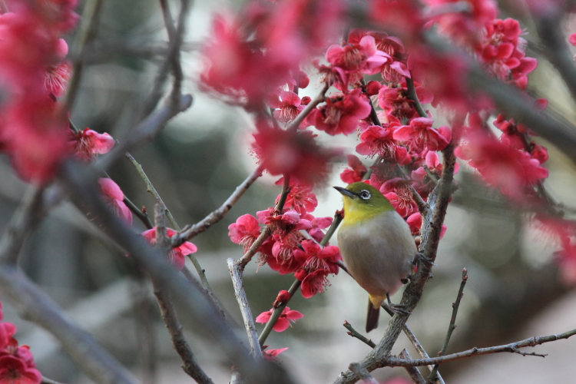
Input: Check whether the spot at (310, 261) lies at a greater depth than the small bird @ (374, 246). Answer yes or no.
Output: no
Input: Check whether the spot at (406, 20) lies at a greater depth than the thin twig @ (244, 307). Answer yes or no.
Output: no
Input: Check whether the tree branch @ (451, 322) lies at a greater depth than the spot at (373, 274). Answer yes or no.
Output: no
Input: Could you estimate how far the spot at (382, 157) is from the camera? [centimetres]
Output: It's roughly 50.9 cm from the lens.
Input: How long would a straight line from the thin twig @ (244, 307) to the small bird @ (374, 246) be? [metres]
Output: approx 0.162 m
